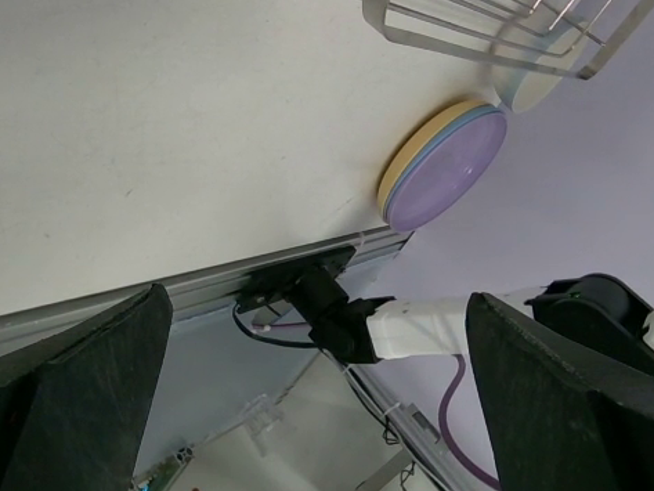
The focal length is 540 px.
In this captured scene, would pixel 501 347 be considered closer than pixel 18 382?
No

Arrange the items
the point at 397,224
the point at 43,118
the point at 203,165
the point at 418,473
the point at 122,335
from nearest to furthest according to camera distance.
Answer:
1. the point at 122,335
2. the point at 43,118
3. the point at 203,165
4. the point at 397,224
5. the point at 418,473

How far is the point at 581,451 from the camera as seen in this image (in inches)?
3.13

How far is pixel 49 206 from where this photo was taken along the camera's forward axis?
1.117 feet

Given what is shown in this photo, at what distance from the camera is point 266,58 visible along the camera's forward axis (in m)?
0.371

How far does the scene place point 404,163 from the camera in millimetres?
610

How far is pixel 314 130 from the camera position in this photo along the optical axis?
0.481 meters

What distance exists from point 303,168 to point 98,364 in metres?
0.423

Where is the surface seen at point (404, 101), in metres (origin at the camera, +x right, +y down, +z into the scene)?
(0.080, -0.149, 0.554)

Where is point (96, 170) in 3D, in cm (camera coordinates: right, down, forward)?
(-14.7, -4.8, 34.5)

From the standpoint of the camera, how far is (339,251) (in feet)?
2.419

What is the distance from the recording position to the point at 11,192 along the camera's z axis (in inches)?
12.33

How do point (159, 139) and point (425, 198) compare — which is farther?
point (425, 198)

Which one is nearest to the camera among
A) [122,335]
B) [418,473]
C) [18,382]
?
[18,382]

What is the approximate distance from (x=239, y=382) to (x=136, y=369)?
2.677 feet

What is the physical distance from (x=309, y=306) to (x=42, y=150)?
412mm

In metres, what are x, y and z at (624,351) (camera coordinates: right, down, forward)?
(0.235, 0.084, 0.422)

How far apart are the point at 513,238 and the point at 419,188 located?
21.2 cm

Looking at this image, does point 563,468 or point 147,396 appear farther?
point 147,396

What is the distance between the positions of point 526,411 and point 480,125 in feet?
1.977

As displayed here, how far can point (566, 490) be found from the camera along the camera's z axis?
3.34 inches

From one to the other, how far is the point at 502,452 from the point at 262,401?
3.331 feet

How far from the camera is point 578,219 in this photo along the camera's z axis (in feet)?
2.486
